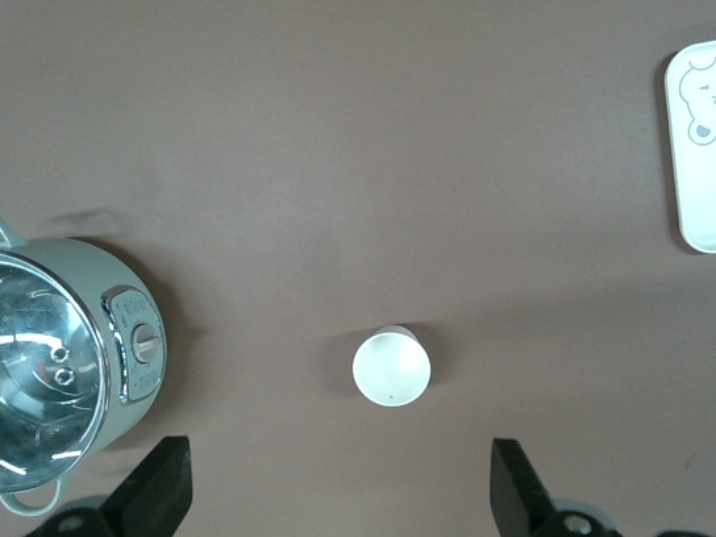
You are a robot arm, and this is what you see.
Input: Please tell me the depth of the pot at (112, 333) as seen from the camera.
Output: In this image, the depth of the pot at (112, 333) is roughly 49.8 cm.
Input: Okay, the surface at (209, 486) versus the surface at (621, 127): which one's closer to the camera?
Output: From the camera's viewpoint, the closer of the surface at (209, 486) and the surface at (621, 127) is the surface at (621, 127).
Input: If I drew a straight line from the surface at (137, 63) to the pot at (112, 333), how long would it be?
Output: The distance of the surface at (137, 63) from the pot at (112, 333) is about 30.9 cm.
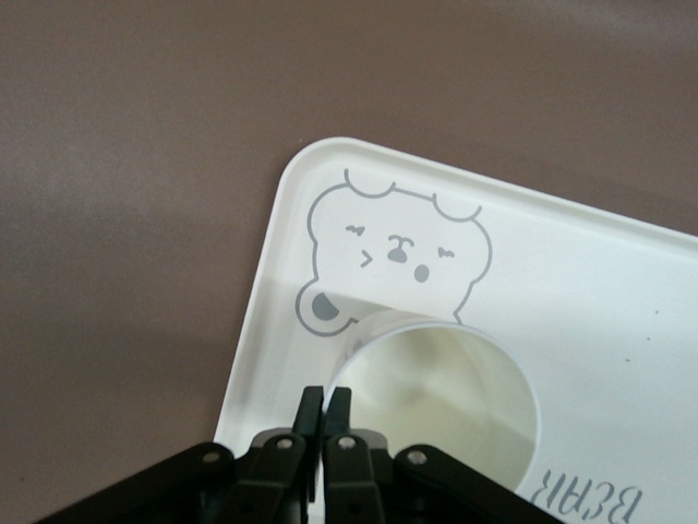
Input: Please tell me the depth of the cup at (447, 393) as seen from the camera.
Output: In this image, the depth of the cup at (447, 393) is roughly 21.4 cm.
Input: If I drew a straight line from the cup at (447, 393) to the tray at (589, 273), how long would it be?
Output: The distance of the cup at (447, 393) from the tray at (589, 273) is about 10.8 cm.
